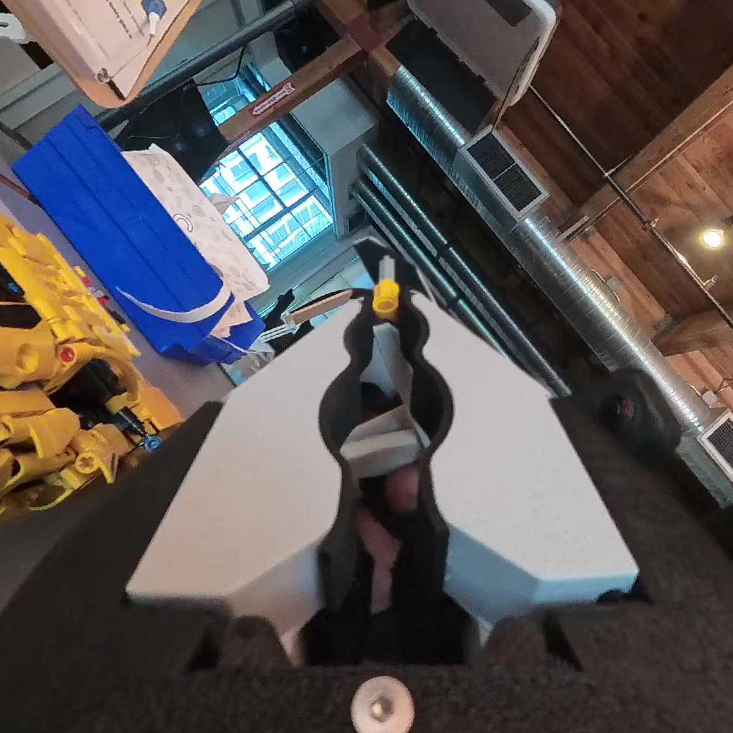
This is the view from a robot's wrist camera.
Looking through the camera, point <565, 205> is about 445.5 centimeters away.
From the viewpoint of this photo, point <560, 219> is 445.0 centimeters away.
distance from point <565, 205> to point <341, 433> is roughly 491.4 centimeters
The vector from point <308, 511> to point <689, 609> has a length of 5.0 centimeters.
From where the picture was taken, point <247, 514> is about 7.6 centimeters away.
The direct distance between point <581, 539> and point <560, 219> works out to 487.7 centimeters.
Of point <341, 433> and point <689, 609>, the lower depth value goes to point <689, 609>.
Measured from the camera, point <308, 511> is 7.5 centimeters away.
